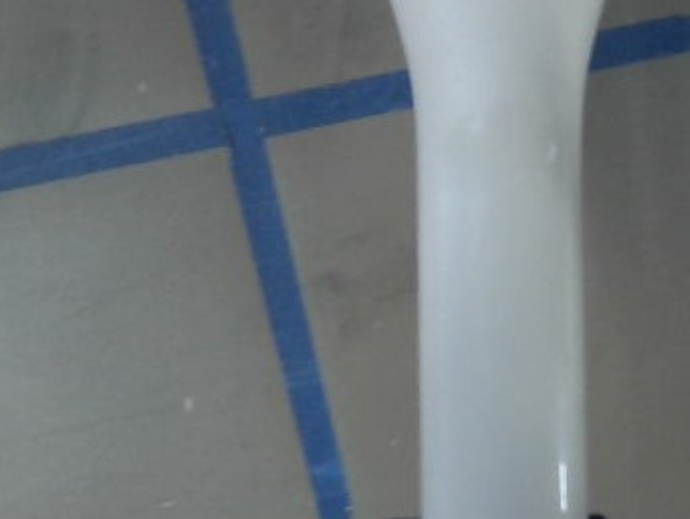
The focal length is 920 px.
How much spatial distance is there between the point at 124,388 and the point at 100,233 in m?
0.044

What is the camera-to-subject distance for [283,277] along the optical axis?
0.794 ft

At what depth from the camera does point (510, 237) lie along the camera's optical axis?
4.89 inches

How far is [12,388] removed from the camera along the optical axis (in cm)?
24.7

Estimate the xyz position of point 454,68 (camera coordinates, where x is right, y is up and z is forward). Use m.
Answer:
(0.015, 0.026, 0.125)

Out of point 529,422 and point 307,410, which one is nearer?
point 529,422

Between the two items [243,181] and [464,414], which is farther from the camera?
[243,181]

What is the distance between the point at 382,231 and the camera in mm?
240

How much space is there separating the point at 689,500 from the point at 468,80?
0.207 meters

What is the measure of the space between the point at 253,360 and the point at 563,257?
0.455 ft

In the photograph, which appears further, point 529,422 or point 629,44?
point 629,44

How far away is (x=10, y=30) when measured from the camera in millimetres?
214

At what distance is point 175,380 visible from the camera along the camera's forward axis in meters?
0.250

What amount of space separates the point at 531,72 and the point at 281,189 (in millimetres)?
118

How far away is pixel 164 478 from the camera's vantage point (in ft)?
0.856

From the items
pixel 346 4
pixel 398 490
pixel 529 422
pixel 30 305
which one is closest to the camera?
pixel 529 422

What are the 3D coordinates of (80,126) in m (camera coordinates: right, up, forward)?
(-0.062, 0.032, 0.223)

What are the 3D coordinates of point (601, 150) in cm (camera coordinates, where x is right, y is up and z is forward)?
(6.7, 2.9, 23.7)

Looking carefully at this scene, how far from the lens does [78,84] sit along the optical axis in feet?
0.721

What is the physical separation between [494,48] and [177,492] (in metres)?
0.181

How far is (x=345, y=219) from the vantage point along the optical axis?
0.238 m

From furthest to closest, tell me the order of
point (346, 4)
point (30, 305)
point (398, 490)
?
point (398, 490) > point (30, 305) > point (346, 4)

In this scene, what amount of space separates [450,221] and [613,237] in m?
0.133
